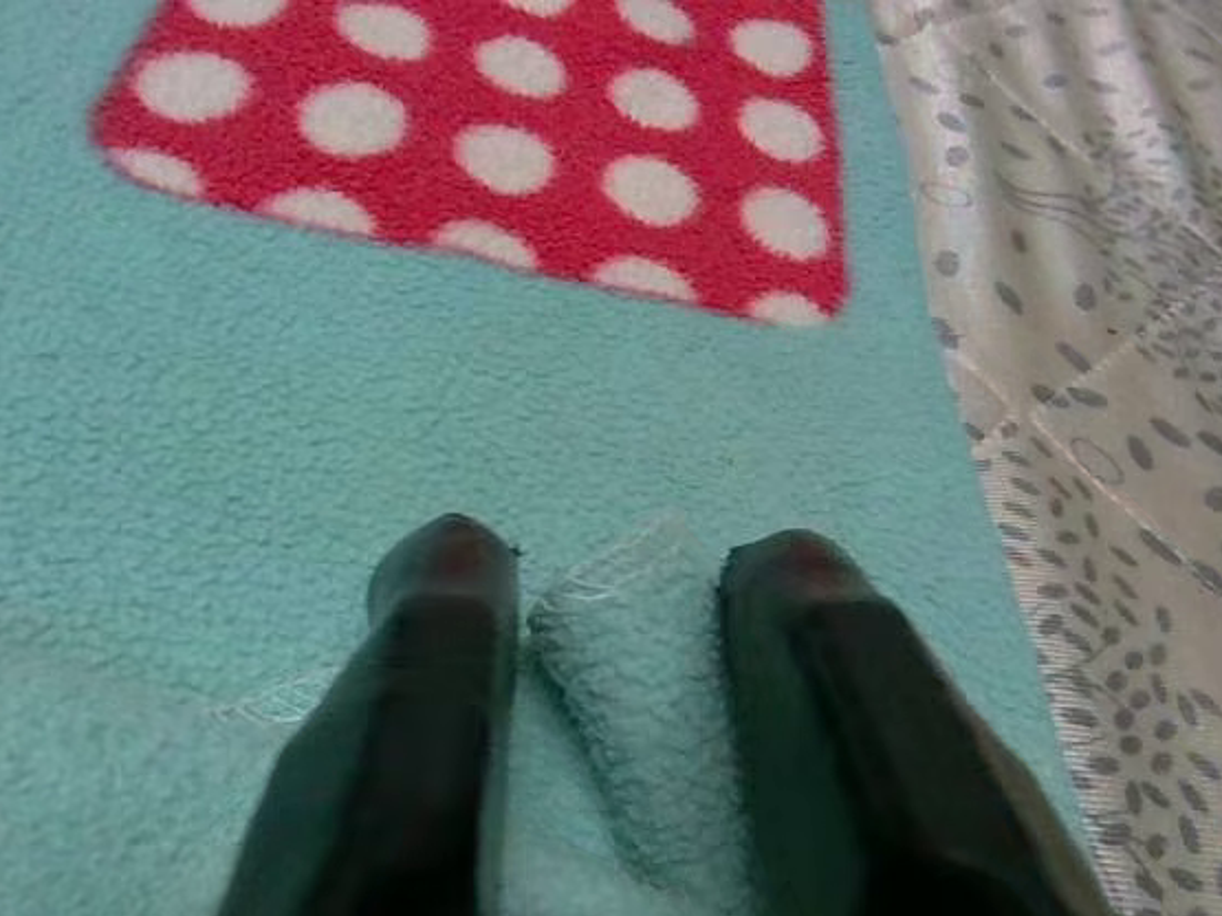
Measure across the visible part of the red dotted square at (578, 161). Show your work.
Physical size ≈ 13.6 cm
Edge pixels: (113, 161), (837, 161)
Size in the image = 837 - 113 = 724 px
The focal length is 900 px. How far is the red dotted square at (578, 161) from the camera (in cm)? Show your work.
Depth = focal length × physical size / size in the image = 900 × 13.6 / 724 = 16.9 cm
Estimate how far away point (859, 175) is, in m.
0.185
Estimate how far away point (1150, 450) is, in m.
0.166
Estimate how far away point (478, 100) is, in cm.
16.7
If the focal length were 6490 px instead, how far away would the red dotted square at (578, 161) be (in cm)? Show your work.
Depth = focal length × physical size / size in the image = 6490 × 13.6 / 724 = 121.9 cm
